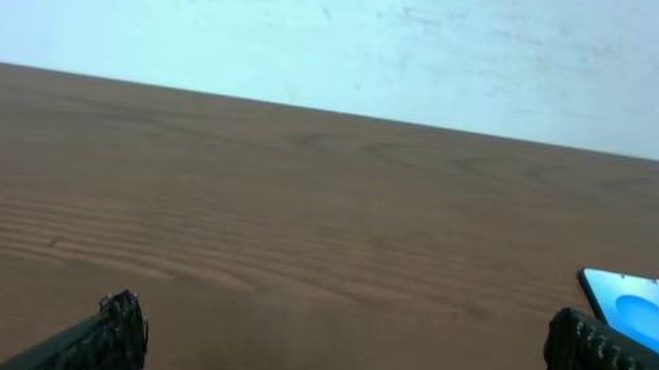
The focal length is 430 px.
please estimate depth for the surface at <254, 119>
56.9 cm
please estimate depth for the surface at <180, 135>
50.9 cm
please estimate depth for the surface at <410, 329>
30.8 cm
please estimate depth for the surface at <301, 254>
36.1 cm
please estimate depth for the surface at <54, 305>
29.1 cm
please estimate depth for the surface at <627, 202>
50.7 cm
